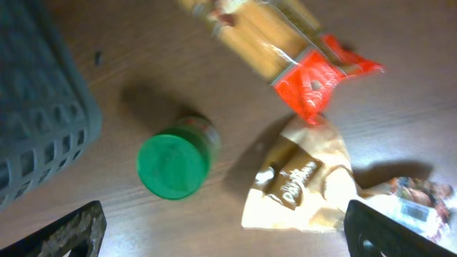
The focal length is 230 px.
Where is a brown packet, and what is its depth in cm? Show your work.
Location: (303, 190)
Edge pixels: (299, 229), (305, 123)
Apparent size = √((305 - 299)² + (229 - 123)²) = 106 px
Real size ≈ 12.1 cm
Distance = focal length × real size / apparent size = 230 × 12.1 / 106 = 26.3 cm
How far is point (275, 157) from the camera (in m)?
0.258
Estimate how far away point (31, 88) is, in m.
0.202
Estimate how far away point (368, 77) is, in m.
0.244
